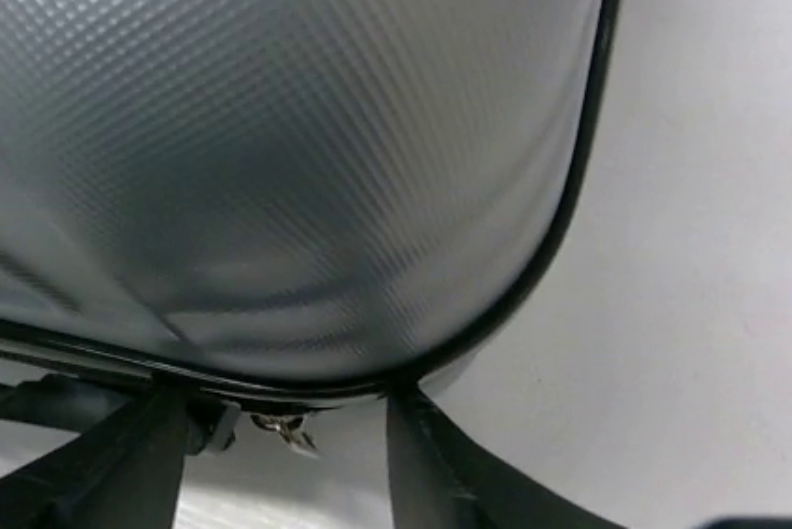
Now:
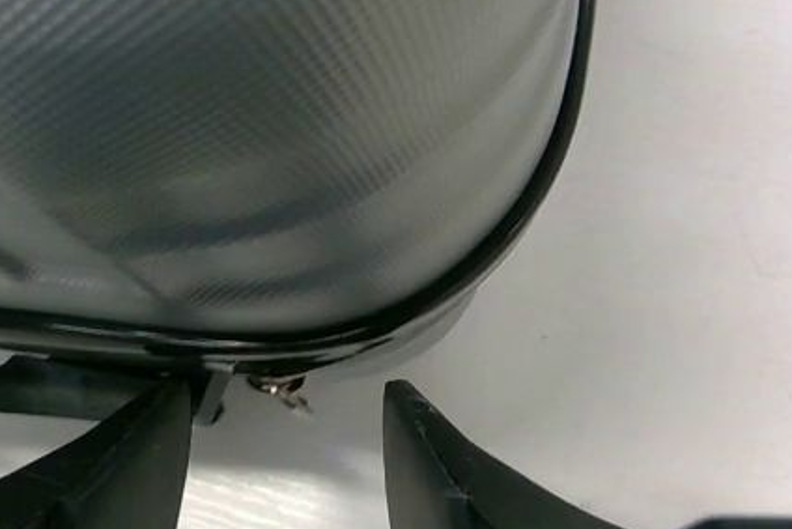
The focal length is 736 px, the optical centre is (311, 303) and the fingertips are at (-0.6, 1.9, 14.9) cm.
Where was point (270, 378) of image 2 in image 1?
[274, 416]
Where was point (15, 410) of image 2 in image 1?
[42, 422]
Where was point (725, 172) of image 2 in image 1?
[718, 238]
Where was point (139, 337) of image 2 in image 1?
[165, 369]
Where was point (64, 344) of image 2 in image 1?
[98, 366]
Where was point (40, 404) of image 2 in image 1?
[66, 419]
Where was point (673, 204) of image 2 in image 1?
[666, 267]
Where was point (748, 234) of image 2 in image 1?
[736, 296]
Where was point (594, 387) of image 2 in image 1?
[588, 434]
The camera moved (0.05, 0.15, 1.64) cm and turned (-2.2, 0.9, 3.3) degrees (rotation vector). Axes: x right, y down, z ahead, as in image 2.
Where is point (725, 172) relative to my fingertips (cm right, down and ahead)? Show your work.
In image 1: (718, 238)
Lens distortion: small
With the camera's turn undone = (718, 238) rotated by (2.2, -0.9, -3.3) degrees = (700, 187)
Parallax in x = 700 - 725 = -25 px
Pixels from centre = 700 - 311 = 389 px
Depth = (focal length * move right - pixels from centre * move ahead) / parallax = (736 * 0.05 - 389 * 1.64) / (-25) = (36.8 - 637.96) / (-25) = -601.16 / (-25) = 24.0 cm
Right of the camera ~ 13.7 cm
Down from the camera ~ -4.3 cm
Offset = (right, down, depth) - fingertips = (13.7, -4.3, 24.0) - (-0.6, 1.9, 14.9) = (14.3, -6.2, 9.1) cm
Between the fingers? no
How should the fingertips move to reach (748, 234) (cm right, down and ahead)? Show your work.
In image 1: (736, 296)
Lens distortion: small
With the camera's turn undone = (736, 296) rotated by (2.2, -0.9, -3.3) degrees = (720, 244)
Parallax in x = 720 - 748 = -28 px
Pixels from centre = 720 - 311 = 409 px
Depth = (focal length * move right - pixels from centre * move ahead) / parallax = (736 * 0.05 - 409 * 1.64) / (-28) = (36.8 - 670.76) / (-28) = -633.96 / (-28) = 22.6 cm
Right of the camera ~ 13.6 cm
Down from the camera ~ -2.1 cm
Offset = (right, down, depth) - fingertips = (13.6, -2.1, 22.6) - (-0.6, 1.9, 14.9) = (14.2, -4.0, 7.7) cm
Between the fingers? no
